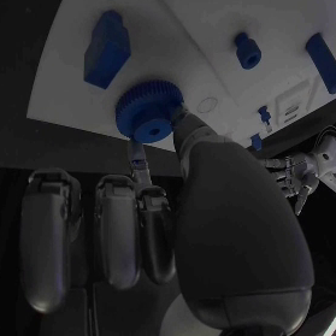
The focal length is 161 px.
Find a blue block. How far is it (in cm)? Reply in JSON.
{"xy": [108, 47], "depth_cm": 5.5}
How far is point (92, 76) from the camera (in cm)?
6.3
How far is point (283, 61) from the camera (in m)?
0.106
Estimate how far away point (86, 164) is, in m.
0.203
